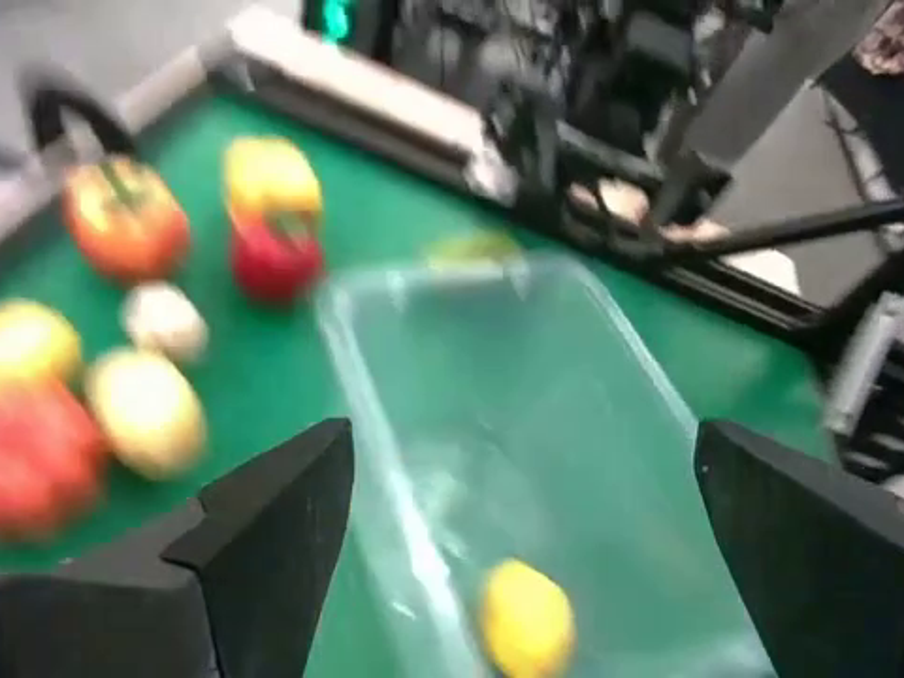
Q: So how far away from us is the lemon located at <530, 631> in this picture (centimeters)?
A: 35.8
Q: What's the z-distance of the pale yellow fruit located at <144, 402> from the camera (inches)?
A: 14.0
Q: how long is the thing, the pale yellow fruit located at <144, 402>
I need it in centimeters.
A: 8.7
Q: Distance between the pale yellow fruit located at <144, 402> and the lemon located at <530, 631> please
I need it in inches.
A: 10.4
